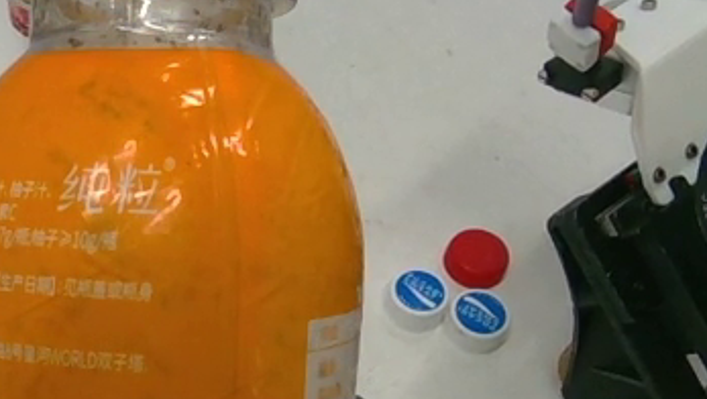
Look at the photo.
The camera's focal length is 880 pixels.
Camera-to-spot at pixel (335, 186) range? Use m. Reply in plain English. 0.114 meters or so.
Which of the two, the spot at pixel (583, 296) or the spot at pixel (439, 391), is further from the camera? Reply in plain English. The spot at pixel (439, 391), I'd say.
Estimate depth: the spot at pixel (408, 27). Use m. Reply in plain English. Somewhere near 0.606 meters.
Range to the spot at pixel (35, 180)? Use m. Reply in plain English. 0.098 meters.
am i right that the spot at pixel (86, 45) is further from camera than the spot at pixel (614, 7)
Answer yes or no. No.
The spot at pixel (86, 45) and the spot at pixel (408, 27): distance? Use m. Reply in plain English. Around 0.511 meters, point to point.
